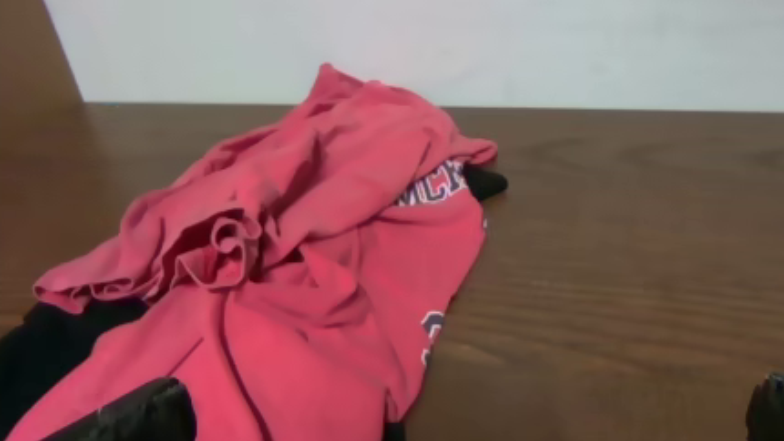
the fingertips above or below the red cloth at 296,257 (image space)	below
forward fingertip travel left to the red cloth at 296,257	202 millimetres
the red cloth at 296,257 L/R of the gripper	left
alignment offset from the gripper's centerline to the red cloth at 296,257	96 millimetres left, then 98 millimetres down
